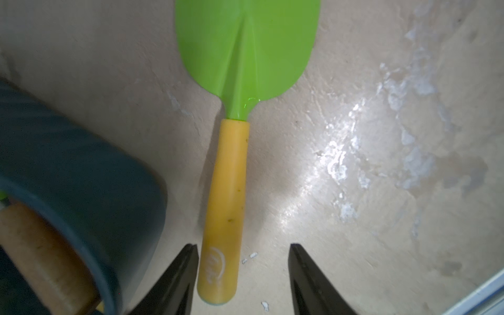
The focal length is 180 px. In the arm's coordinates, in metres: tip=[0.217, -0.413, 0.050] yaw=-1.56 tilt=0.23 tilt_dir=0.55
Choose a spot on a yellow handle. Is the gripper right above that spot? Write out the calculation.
Yellow handle: pixel (226, 204)
Going straight down, the gripper lands at: (244, 244)
Offset right in the image ≈ -0.010 m
Offset up in the image ≈ 0.023 m
Image right, in the arm's axes = (cos(yaw), sin(yaw)) = (cos(-1.56), sin(-1.56)) = (0.011, -1.000)
Image up, in the arm's axes = (-sin(yaw), cos(yaw)) = (1.000, 0.011)
Move = offset right * image right + offset up * image up = -0.010 * (0.011, -1.000) + 0.023 * (1.000, 0.011) = (0.023, 0.010) m
Target = tip + move = (0.217, -0.413) + (0.023, 0.010) = (0.240, -0.403) m
Length of the move = sqrt(0.023^2 + 0.010^2) = 0.025 m
Lined up (within 0.02 m)? 0.025 >= 0.02, so no
